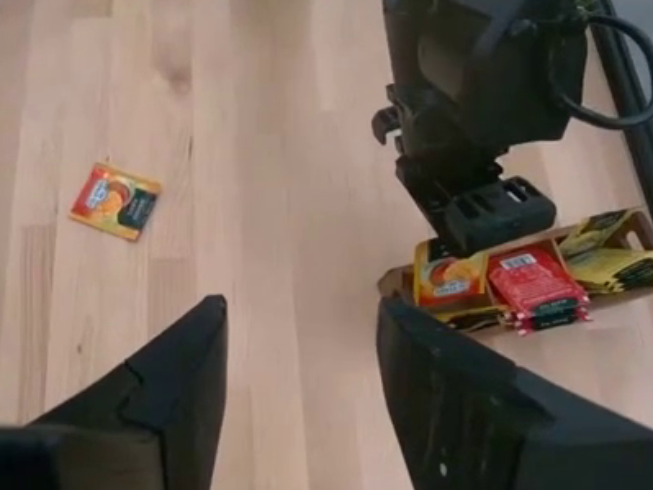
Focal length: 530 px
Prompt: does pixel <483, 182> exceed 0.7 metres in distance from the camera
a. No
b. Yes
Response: a

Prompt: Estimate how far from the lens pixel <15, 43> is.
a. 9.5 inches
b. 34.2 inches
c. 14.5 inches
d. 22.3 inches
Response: d

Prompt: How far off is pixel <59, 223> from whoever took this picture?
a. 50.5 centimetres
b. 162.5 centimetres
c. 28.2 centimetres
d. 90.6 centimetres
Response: a

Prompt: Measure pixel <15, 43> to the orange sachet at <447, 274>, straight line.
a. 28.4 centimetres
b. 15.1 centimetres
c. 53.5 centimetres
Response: c

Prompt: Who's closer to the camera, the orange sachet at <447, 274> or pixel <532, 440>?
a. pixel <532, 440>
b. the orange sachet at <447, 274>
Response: a

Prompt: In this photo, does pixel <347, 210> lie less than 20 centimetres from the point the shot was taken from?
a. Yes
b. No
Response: b

